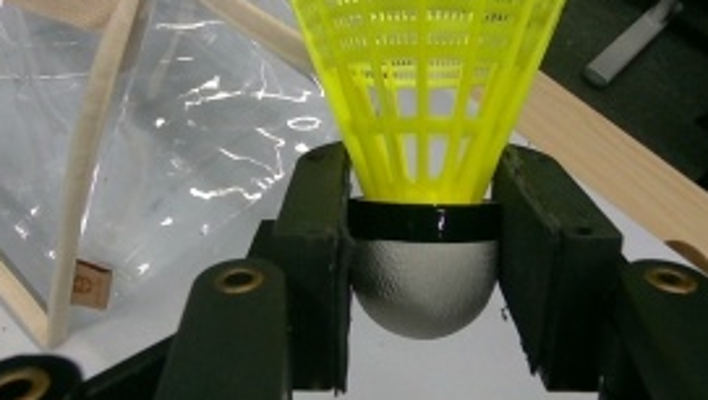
Give me the depth of the point at (685, 103).
1354 millimetres
Depth to the point at (9, 43), please.
380 millimetres
What distance is the point at (411, 343) from the camera at?
335 millimetres
Let me know the depth of the point at (103, 299).
294 millimetres
what is distance of the point at (286, 108) to the camera
407 millimetres
At what distance from the camera does the point at (126, 43) appear?
223 millimetres
